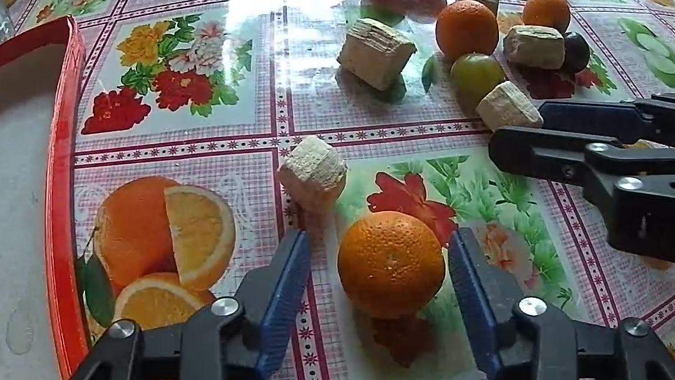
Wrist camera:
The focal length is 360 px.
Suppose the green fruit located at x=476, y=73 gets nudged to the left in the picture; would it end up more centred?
yes
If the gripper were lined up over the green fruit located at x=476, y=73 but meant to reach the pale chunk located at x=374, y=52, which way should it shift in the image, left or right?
left
